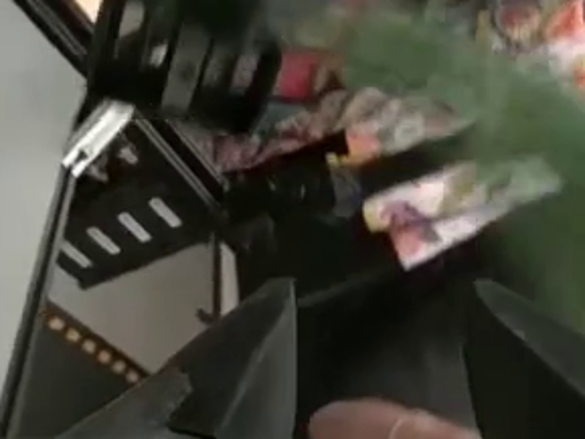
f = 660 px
**Order the spot at pixel (361, 266) and the spot at pixel (290, 383) by distance to the camera: which is closest?**
The spot at pixel (290, 383)

**Along the viewing direction, how far away is the spot at pixel (288, 326)?**
0.3 ft

**Depth of the spot at pixel (169, 344) from the viewer?**
7.3 ft

**Taking depth into account, what's the distance between the spot at pixel (169, 344) and the spot at pixel (290, 255)?**
2.3 ft

**How far is the spot at pixel (320, 369) from me, looking through this camera?**
7.7 ft

**please estimate depth for the spot at pixel (290, 255)**
9.0 ft

**Estimate how far from the lens the spot at pixel (393, 393) is.**
7.1 ft

